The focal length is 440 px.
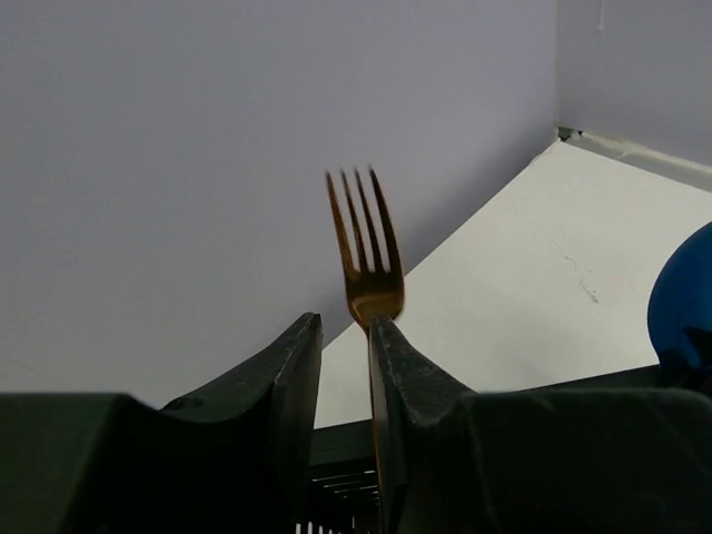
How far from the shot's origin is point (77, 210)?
0.753 ft

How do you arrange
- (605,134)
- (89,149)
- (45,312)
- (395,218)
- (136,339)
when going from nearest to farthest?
1. (89,149)
2. (45,312)
3. (136,339)
4. (395,218)
5. (605,134)

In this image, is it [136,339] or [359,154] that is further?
[359,154]

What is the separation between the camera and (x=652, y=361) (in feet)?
0.920

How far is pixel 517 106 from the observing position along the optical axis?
1.333 feet

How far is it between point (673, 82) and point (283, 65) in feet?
1.033

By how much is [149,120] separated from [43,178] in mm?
59

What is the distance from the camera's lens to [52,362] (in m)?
0.262

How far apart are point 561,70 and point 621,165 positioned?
11.1 centimetres

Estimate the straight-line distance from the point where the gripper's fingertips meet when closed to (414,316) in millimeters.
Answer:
213

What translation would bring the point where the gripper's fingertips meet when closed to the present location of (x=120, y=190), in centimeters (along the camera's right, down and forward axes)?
(-12.5, -6.2, 8.8)

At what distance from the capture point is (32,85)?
0.637ft

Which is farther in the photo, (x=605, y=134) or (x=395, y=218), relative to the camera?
(x=605, y=134)

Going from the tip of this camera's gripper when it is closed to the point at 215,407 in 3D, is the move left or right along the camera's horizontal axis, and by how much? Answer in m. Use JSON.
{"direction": "left", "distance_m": 0.017}

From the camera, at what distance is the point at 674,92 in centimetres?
35.3

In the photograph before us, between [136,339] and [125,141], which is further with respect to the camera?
[136,339]

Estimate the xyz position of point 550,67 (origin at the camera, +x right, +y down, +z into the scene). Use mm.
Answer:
(181, -195, 408)

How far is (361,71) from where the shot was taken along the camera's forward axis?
290 millimetres

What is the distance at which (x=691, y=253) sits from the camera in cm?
14.1

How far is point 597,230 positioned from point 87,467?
0.389 meters

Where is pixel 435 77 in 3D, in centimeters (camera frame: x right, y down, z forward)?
(5.8, -15.0, 33.0)

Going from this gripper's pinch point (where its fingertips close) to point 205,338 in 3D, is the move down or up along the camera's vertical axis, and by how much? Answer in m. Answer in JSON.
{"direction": "down", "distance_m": 0.032}

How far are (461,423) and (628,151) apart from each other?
455mm

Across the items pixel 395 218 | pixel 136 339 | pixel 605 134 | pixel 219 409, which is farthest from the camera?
pixel 605 134

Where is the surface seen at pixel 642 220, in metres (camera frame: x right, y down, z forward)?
(0.227, -0.042, 0.346)

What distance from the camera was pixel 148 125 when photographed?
0.230m

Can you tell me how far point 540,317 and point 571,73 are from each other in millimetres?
251
